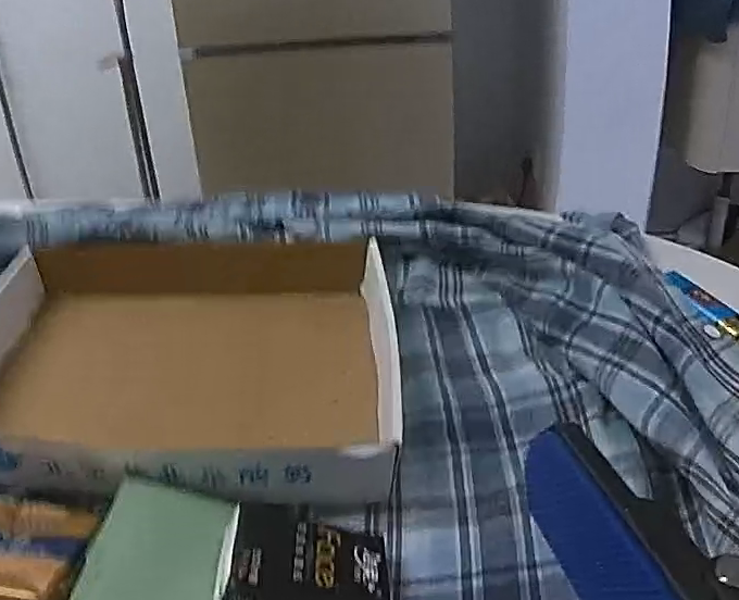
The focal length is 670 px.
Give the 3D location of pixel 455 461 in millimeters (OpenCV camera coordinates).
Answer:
(45, 81, 328)

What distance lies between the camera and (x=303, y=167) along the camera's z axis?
132.2 cm

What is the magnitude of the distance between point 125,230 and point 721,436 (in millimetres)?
452

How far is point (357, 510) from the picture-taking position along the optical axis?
0.302 m

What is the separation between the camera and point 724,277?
45.9 centimetres

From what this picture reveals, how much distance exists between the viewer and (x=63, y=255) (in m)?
0.426

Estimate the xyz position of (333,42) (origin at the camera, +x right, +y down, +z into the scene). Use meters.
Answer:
(-0.058, -0.477, 1.184)

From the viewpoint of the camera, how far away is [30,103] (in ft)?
5.602

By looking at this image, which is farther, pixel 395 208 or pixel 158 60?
pixel 158 60

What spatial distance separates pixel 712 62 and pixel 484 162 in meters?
0.710

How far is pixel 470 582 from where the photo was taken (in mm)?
269

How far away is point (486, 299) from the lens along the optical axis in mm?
442

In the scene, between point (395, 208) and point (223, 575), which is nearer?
point (223, 575)

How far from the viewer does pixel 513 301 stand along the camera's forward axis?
1.434 feet

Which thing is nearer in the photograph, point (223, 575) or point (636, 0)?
point (223, 575)

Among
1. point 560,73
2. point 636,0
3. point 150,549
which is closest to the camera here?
point 150,549

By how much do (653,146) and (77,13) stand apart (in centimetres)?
151.1

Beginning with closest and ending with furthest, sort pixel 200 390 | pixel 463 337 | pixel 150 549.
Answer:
pixel 150 549
pixel 200 390
pixel 463 337

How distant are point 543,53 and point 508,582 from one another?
137.7 cm

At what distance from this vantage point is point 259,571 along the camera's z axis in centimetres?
22.9

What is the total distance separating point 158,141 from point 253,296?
128.6 cm

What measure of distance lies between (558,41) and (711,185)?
0.867m

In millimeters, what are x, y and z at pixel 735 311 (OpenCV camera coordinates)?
(251, 13, 408)
